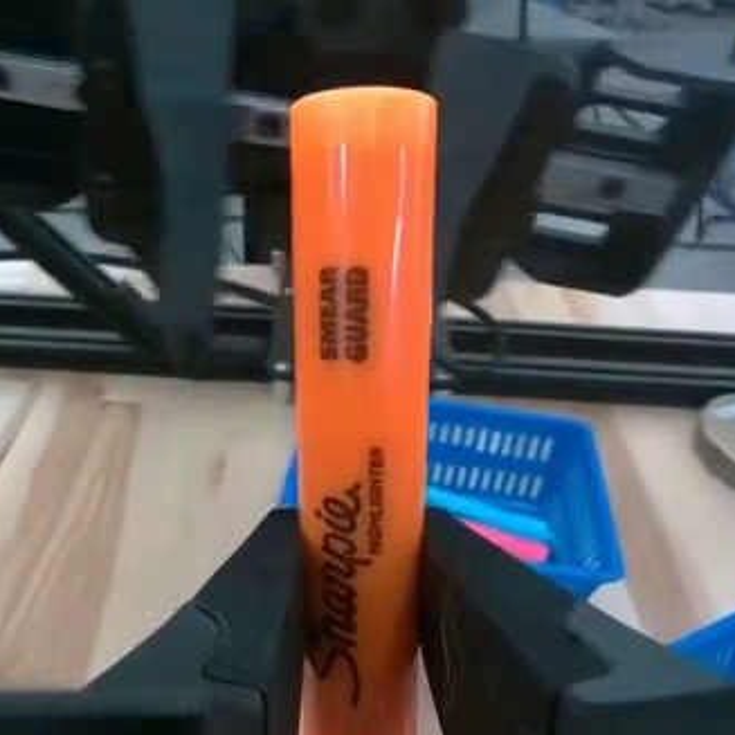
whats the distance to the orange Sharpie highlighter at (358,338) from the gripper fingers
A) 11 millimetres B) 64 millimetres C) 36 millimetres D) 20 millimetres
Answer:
C
